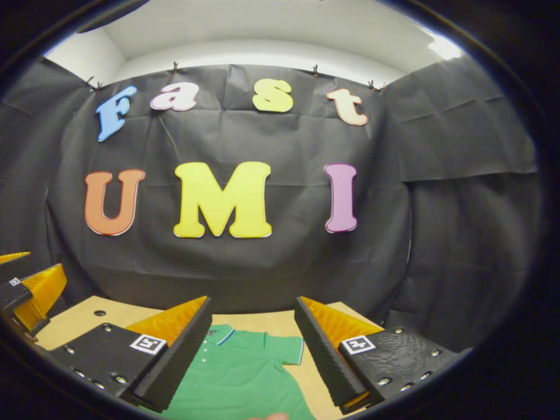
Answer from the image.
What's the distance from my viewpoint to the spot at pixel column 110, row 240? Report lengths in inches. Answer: 20.5
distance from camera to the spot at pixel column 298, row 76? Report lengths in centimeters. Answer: 87.5
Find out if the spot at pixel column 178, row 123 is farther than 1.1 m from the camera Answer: No.
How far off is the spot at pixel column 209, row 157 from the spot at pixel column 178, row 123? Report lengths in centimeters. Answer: 23.9
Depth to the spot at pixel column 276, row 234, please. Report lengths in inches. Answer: 27.4
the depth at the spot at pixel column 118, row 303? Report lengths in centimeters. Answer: 49.5
